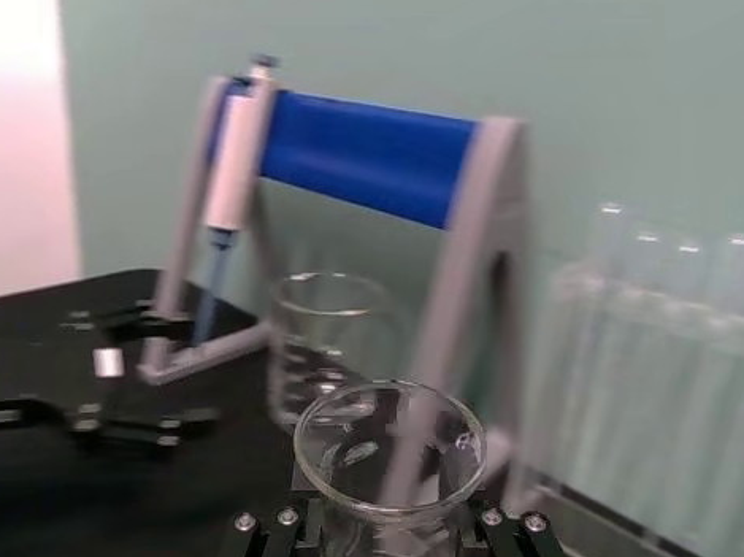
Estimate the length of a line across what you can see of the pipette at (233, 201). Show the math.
Physical size ≈ 3.2 cm
Endpoints: (208, 196), (249, 204)
Size in the image = √((249 - 208)² + (204 - 196)²) = 42 px
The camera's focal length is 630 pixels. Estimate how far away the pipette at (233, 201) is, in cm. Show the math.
Distance = focal length · physical size / size in the image = 630 · 3.2 / 42 = 48.0 cm
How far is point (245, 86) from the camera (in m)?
0.472
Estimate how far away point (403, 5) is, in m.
0.499
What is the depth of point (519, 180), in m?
0.376
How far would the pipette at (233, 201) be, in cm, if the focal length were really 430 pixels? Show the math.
Distance = focal length · physical size / size in the image = 430 · 3.2 / 42 = 32.8 cm
